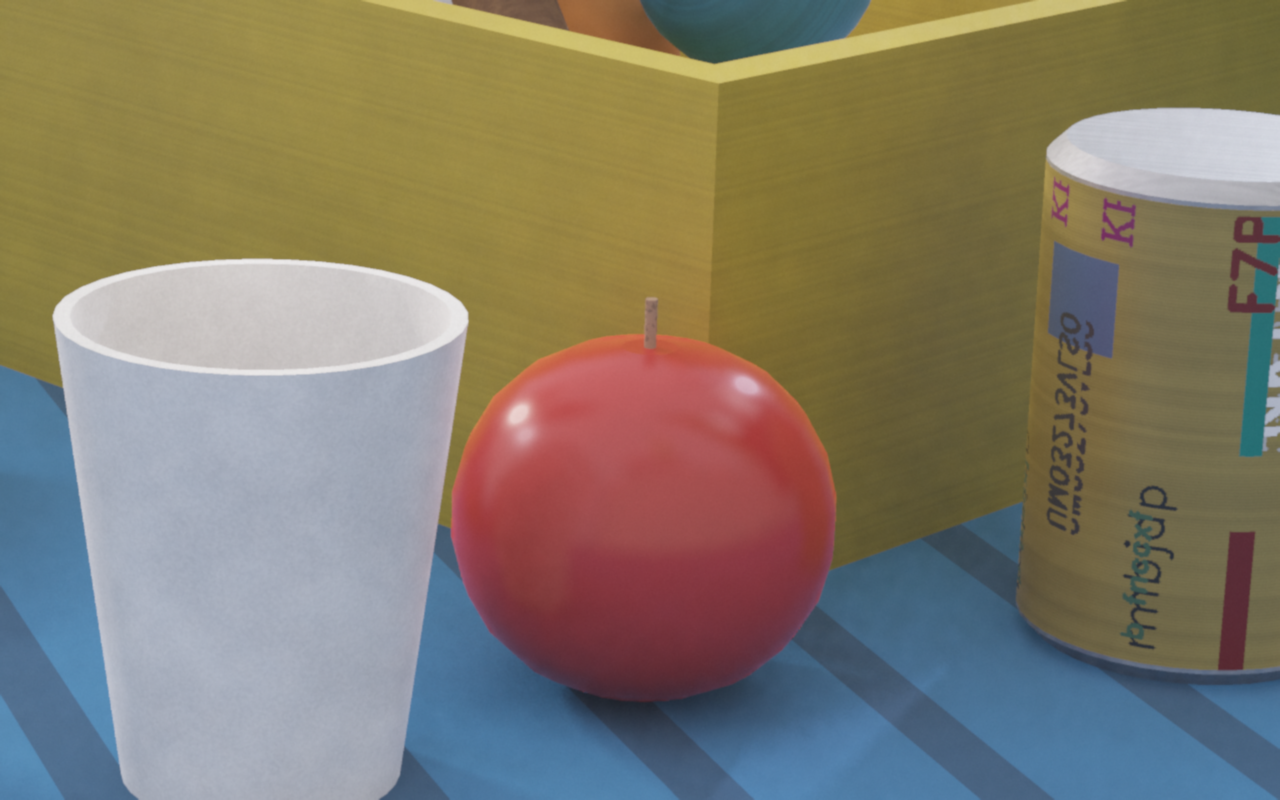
| the cup seen at 260,515 depth value (centimetres) | 66 |
| viewer distance to the spot at 792,445 (centimetres) | 73 |
| camera range to the spot at 147,674 (centimetres) | 68 |
